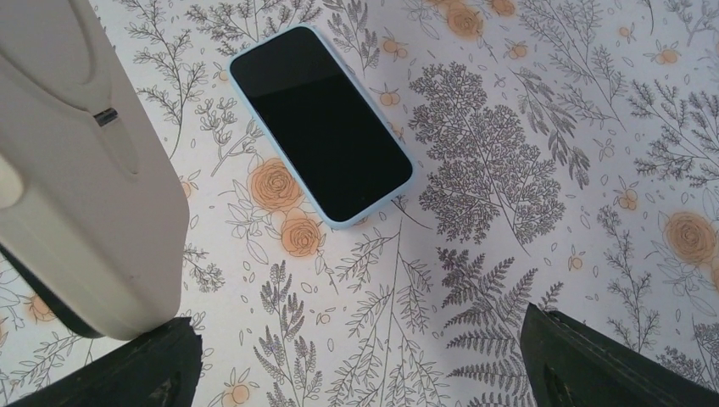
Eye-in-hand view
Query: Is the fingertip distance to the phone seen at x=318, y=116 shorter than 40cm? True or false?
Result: true
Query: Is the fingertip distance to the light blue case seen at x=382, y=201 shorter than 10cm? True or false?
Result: false
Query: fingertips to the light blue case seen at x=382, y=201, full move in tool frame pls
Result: 0.9cm right, 3.1cm down, 15.3cm forward
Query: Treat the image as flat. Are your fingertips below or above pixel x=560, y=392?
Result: above
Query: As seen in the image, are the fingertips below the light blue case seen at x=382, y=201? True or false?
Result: true
